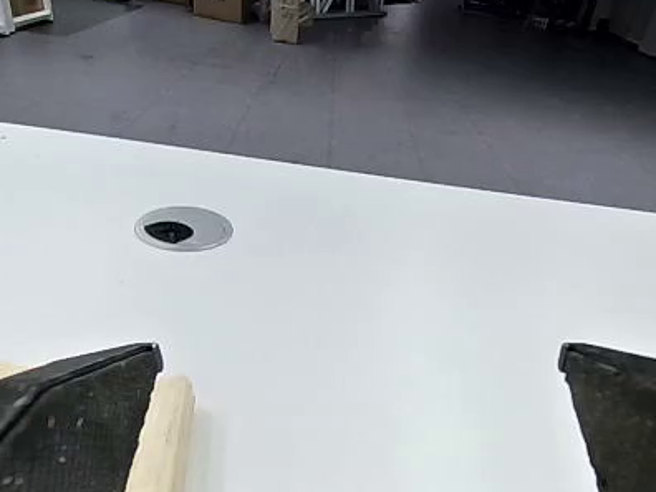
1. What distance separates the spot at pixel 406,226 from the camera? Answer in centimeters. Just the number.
37.9
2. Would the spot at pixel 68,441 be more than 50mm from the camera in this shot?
Yes.
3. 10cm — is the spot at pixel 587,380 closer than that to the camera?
Yes.
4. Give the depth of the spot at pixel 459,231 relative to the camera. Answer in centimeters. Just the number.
38.4
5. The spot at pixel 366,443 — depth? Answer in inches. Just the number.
7.9
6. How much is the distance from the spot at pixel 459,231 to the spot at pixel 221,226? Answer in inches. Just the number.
6.9
